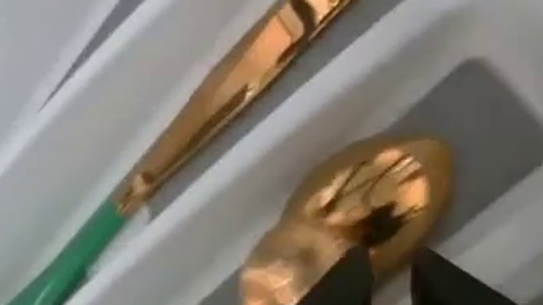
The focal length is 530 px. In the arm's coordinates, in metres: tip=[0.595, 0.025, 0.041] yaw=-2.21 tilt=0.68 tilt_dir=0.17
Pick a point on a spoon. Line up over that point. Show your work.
Spoon: pixel (370, 190)
Spot straight below the gripper: (450, 262)
Error right in the picture ≈ -0.015 m
Error up in the picture ≈ 0.019 m
Picture right, in the arm's axes = (cos(yaw), sin(yaw)) = (cos(-2.21), sin(-2.21)) = (-0.597, -0.803)
Picture up, in the arm's axes = (-sin(yaw), cos(yaw)) = (0.803, -0.597)
Move = error right × picture right + error up × picture up = -0.015 × (-0.597, -0.803) + 0.019 × (0.803, -0.597) = (0.024, 0.001) m
New position = tip + move = (0.595, 0.025) + (0.024, 0.001) = (0.619, 0.026) m
Length of the move = √(0.024² + 0.001²) = 0.024 m
Lined up before moving (within 0.02 m)? 0.024 ≥ 0.02, so no
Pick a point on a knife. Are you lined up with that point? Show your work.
Knife: pixel (247, 59)
Spot straight below the gripper: (450, 262)
Error right in the picture ≈ -0.061 m
Error up in the picture ≈ 0.062 m
Picture right, in the arm's axes = (cos(yaw), sin(yaw)) = (cos(-2.21), sin(-2.21)) = (-0.597, -0.803)
Picture up, in the arm's axes = (-sin(yaw), cos(yaw)) = (0.803, -0.597)
Move = error right × picture right + error up × picture up = -0.061 × (-0.597, -0.803) + 0.062 × (0.803, -0.597) = (0.086, 0.012) m
New position = tip + move = (0.595, 0.025) + (0.086, 0.012) = (0.681, 0.037) m
Length of the move = √(0.086² + 0.012²) = 0.087 m
Lined up (within 0.02 m)? 0.087 ≥ 0.02, so no
